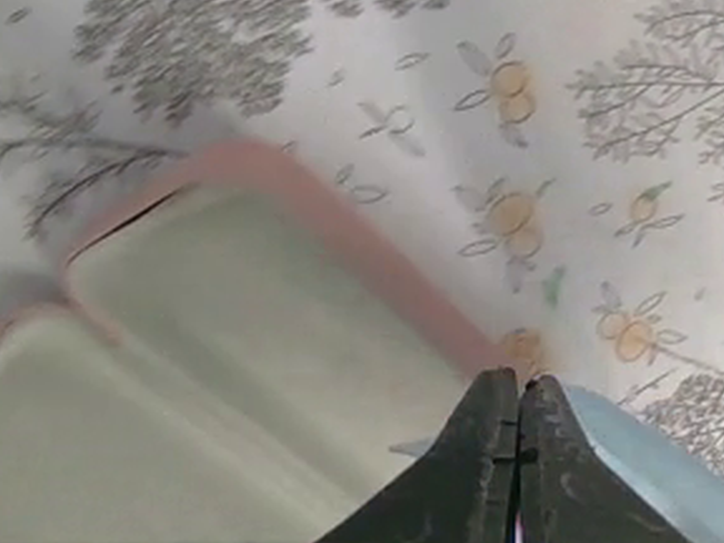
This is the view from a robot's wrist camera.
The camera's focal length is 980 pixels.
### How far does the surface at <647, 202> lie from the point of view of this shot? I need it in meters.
Around 0.28 m

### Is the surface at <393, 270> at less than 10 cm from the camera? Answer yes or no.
No

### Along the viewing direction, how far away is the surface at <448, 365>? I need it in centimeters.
Around 23 cm

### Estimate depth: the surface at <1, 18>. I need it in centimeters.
Around 22 cm

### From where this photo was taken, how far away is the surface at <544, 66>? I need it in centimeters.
Around 26 cm

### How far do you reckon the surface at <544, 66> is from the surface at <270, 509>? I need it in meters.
Around 0.13 m

